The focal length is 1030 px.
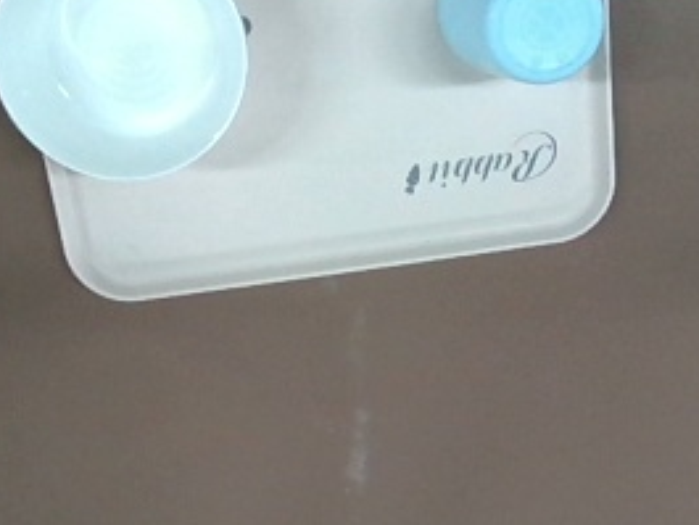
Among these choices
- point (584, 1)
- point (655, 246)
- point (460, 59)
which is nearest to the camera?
point (584, 1)

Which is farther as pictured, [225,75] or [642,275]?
[642,275]

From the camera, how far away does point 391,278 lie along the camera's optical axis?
23.22 inches

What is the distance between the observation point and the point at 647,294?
0.607 m

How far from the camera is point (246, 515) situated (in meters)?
0.635

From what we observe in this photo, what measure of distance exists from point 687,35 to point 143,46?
293mm

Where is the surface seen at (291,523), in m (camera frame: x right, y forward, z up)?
(-0.036, 0.640, -0.161)

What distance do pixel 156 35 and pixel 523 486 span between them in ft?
1.158

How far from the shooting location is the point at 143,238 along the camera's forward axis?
0.568 m

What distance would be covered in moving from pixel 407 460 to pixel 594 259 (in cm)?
16.7

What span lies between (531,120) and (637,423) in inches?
8.17

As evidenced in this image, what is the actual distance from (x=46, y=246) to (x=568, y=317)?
0.303 m

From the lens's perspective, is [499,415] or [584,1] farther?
[499,415]

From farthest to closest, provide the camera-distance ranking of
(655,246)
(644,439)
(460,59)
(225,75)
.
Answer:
(644,439) > (655,246) > (460,59) > (225,75)

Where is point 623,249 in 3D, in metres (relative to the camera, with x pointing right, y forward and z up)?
(0.160, 0.596, 0.008)

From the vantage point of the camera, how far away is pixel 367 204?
1.878 ft

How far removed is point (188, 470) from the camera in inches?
24.47

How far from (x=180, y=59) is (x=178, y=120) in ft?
0.102

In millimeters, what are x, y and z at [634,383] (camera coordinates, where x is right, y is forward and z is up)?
(174, 626, -74)

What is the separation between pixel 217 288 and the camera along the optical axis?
1.907 feet

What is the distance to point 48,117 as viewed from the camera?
19.63 inches

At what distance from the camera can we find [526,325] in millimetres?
607

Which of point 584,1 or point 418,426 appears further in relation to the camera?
point 418,426
